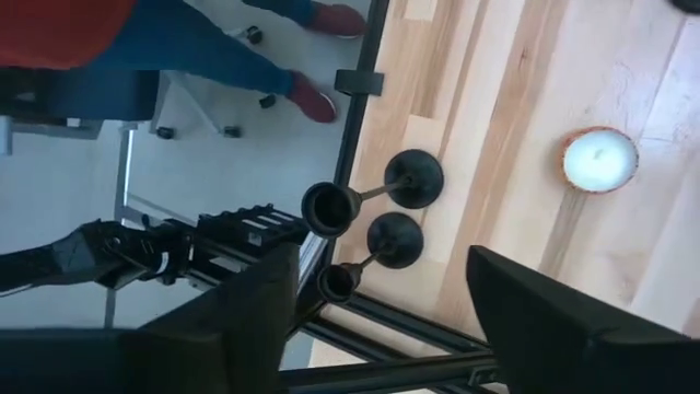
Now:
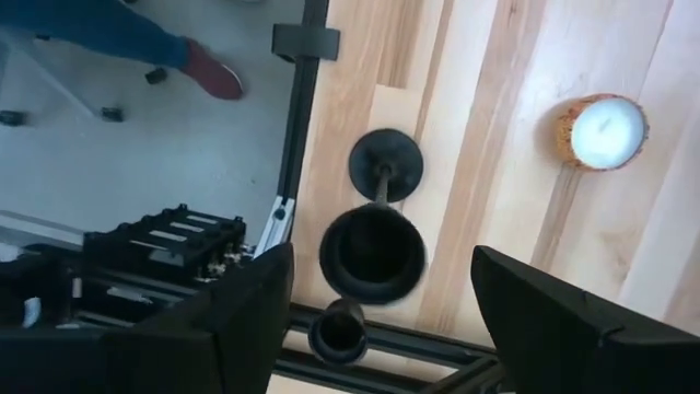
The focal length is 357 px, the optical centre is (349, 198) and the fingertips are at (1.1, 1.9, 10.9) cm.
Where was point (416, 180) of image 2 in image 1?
[436, 191]
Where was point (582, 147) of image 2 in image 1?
[575, 171]
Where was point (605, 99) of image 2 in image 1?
[596, 130]
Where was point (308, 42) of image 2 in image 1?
[360, 82]
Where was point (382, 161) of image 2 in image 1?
[407, 173]
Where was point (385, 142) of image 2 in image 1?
[413, 160]
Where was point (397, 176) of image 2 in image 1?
[417, 186]
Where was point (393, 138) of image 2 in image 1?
[419, 156]
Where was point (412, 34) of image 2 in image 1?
[440, 76]
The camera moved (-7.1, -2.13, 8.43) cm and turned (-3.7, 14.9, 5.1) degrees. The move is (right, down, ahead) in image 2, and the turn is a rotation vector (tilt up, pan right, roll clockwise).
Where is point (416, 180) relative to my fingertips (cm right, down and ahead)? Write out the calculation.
In image 1: (436, 191)
Lens distortion: small
With the camera's turn undone = (436, 191) rotated by (3.7, -14.9, -5.1) degrees = (340, 165)
Parallax in x = 340 - 416 = -76 px
Pixels from centre = 340 - 349 = -9 px
Depth = (focal length * move right - pixels from centre * move ahead) / parallax = (357 * (-7.1) - (-9) * 8.43) / (-76) = (-2534.7 - (-75.87)) / (-76) = -2458.83 / (-76) = 32.4 cm
Right of the camera = (x - centre x) * depth / focal length = (416 - 349) * 32.4 / 357 = 6.1 cm
Down from the camera = (y - centre y) * depth / focal length = (180 - 198) * 32.4 / 357 = -1.6 cm
From the fingertips = (right, down, depth) - fingertips = (6.1, -1.6, 32.4) - (1.1, 1.9, 10.9) = (5.0, -3.5, 21.5) cm
If I closed now, would that point be between the fingertips? no
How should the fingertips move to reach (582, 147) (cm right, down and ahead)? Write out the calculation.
In image 1: (575, 171)
Lens distortion: small
With the camera's turn undone = (575, 171) rotated by (3.7, -14.9, -5.1) degrees = (459, 138)
Parallax in x = 459 - 582 = -123 px
Pixels from centre = 459 - 349 = 110 px
Depth = (focal length * move right - pixels from centre * move ahead) / parallax = (357 * (-7.1) - 110 * 8.43) / (-123) = (-2534.7 - 927.3) / (-123) = -3462 / (-123) = 28.1 cm
Right of the camera: about 18.6 cm
Down from the camera: about -4.1 cm
From the fingertips = (right, down, depth) - fingertips = (18.6, -4.1, 28.1) - (1.1, 1.9, 10.9) = (17.5, -6.0, 17.2) cm
If I closed now, would that point be between the fingertips? no
